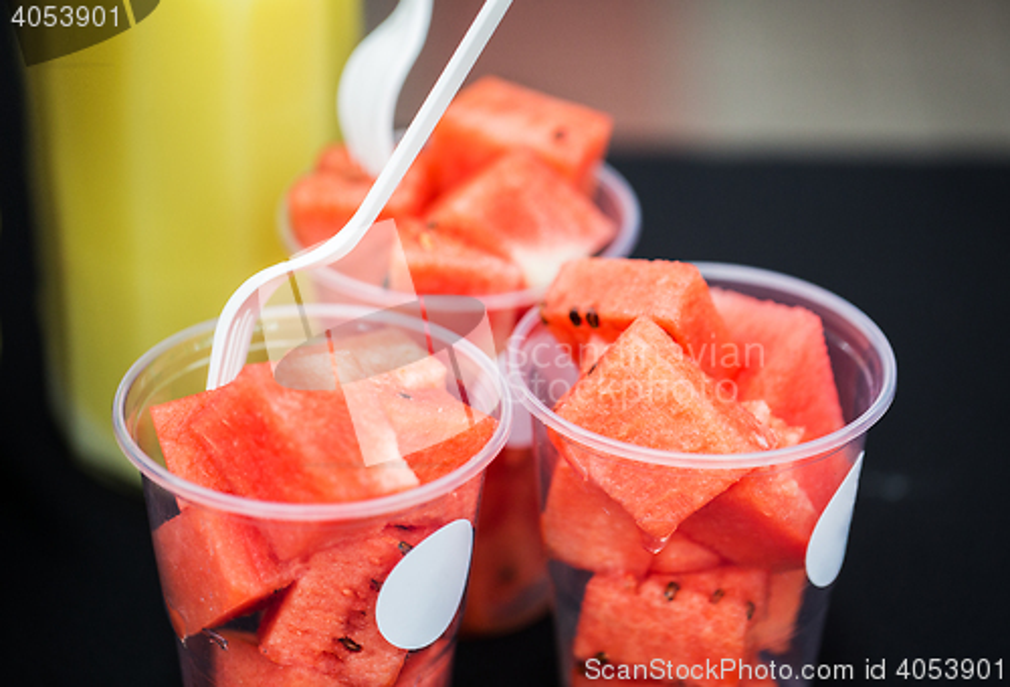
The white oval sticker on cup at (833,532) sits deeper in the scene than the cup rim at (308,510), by 1.9 inches.
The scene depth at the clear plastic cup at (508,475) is 16.3 inches.
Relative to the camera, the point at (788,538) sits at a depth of 13.3 inches.
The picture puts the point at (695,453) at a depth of 12.7 inches.
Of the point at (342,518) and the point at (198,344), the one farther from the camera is the point at (198,344).
